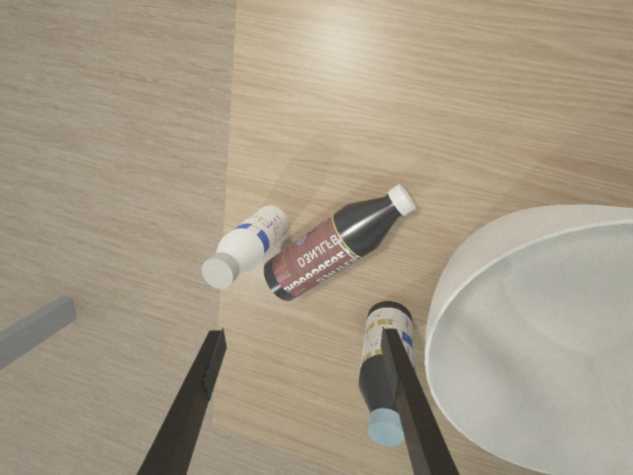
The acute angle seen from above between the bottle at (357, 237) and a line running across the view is 40°.
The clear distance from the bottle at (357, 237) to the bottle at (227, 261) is 1.1cm.
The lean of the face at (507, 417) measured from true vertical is 11°.
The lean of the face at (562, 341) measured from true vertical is 90°.
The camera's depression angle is 64°.
